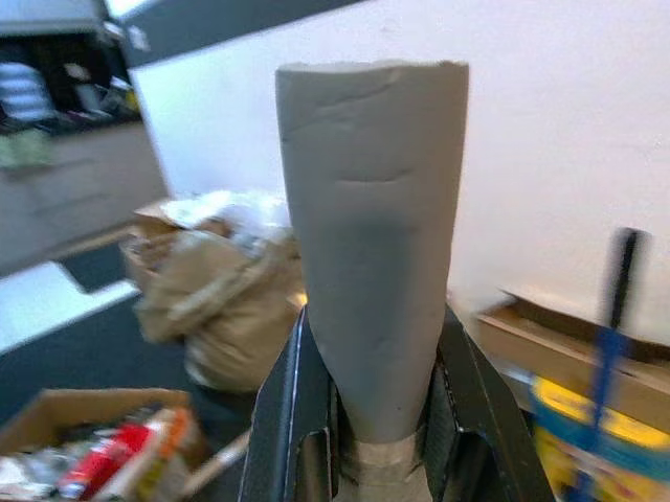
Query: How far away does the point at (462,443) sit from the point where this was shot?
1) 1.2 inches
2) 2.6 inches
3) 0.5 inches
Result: 2)
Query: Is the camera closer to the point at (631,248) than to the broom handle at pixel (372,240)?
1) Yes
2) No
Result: 2)
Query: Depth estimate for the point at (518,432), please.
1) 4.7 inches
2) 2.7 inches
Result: 2)
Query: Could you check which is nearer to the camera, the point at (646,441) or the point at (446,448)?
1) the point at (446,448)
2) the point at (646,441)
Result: 1)
